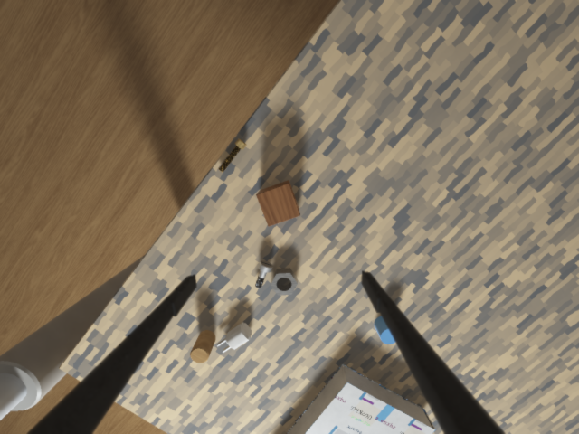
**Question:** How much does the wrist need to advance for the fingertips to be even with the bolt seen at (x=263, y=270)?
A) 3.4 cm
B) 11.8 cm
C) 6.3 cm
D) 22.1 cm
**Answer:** D

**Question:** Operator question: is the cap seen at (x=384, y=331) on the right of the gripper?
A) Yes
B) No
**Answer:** A

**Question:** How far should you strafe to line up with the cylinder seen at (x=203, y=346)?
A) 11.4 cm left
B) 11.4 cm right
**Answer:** A

